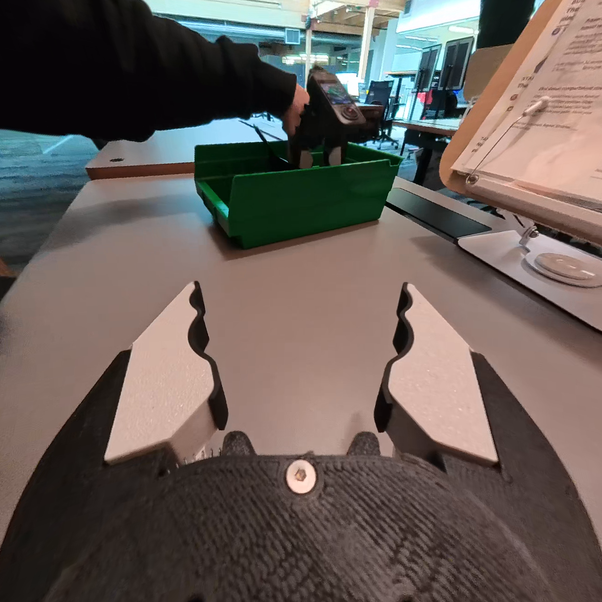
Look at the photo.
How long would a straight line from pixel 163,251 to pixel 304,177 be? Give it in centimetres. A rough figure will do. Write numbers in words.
twenty-two centimetres
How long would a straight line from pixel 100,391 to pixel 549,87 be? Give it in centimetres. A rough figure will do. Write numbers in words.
forty-five centimetres
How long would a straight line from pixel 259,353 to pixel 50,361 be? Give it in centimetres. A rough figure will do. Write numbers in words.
eighteen centimetres
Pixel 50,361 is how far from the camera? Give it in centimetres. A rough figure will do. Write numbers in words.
twenty-one centimetres
